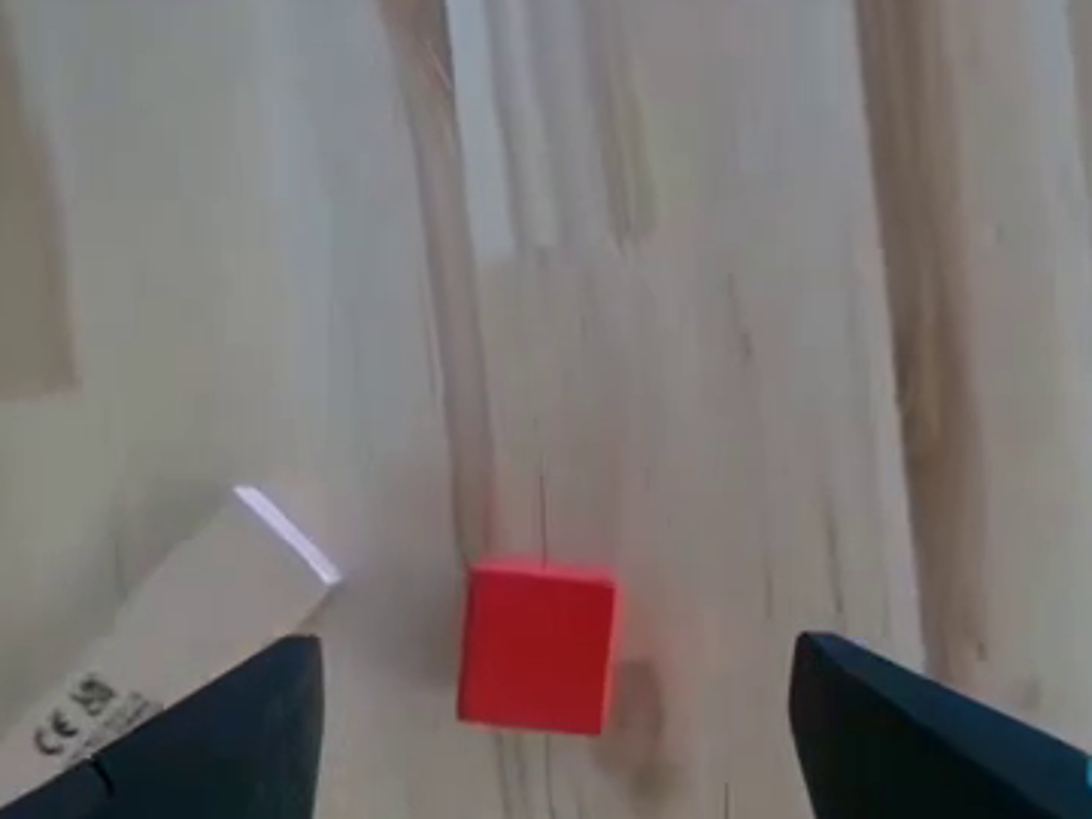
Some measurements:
Q: Planning a pinch grasp on the small red cube at <538, 647>: how wide is it, in inches?
A: 1.2
